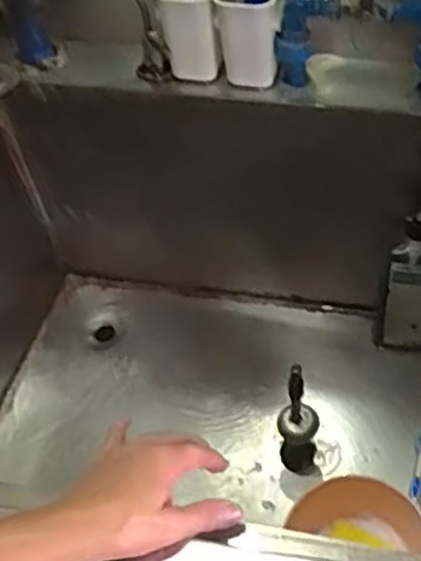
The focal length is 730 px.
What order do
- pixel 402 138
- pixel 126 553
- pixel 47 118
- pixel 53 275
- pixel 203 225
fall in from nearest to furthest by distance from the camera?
pixel 126 553 → pixel 402 138 → pixel 47 118 → pixel 203 225 → pixel 53 275

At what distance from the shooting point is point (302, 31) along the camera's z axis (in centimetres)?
86.1

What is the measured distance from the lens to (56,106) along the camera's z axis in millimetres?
999

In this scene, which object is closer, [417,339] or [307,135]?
[307,135]

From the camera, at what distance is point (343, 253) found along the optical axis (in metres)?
1.120

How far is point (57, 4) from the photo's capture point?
0.962 m

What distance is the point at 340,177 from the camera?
1008 millimetres

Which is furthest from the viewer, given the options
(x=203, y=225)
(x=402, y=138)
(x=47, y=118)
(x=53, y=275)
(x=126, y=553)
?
(x=53, y=275)

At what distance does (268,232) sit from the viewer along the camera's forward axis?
113.4cm

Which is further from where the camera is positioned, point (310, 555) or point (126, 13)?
point (126, 13)

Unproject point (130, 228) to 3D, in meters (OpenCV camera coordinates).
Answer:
(-0.127, -0.084, 1.213)

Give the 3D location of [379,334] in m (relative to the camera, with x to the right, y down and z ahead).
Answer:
(0.260, 0.084, 1.109)

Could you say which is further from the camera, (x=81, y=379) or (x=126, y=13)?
(x=81, y=379)

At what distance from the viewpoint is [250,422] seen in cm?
105.9

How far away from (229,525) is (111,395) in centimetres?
63.4

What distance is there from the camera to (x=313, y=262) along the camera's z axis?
1152mm

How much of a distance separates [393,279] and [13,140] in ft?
1.899

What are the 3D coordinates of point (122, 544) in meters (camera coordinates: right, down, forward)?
(-0.057, 0.173, 0.488)

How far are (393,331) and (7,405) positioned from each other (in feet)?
1.935

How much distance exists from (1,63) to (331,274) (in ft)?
1.839

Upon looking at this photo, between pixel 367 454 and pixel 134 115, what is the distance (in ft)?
1.821

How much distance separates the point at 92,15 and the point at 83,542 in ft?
2.328

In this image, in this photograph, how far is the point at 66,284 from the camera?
51.33 inches
